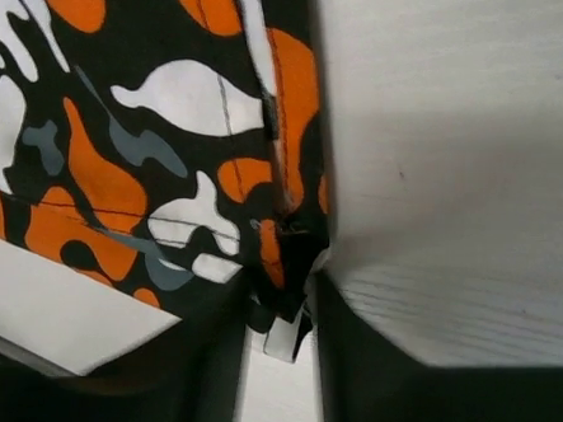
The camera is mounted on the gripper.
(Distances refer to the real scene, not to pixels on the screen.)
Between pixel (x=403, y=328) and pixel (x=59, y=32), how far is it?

Looks like 125 mm.

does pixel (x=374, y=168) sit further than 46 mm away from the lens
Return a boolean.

true

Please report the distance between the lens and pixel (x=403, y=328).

It's roughly 145 mm from the lens.

